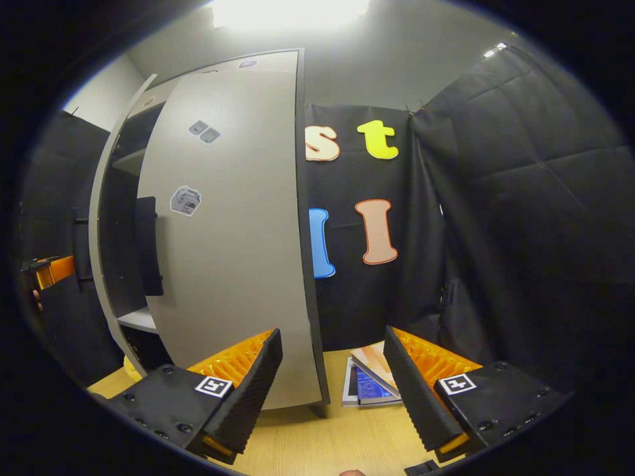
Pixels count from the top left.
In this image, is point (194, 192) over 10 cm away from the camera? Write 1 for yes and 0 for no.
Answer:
1
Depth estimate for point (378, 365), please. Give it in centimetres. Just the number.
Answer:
46.2
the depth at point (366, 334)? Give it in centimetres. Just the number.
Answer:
87.9
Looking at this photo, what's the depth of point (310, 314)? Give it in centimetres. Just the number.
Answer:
30.4
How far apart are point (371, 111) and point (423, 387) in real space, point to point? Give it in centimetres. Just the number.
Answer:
134.6
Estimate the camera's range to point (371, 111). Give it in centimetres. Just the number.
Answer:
100.4
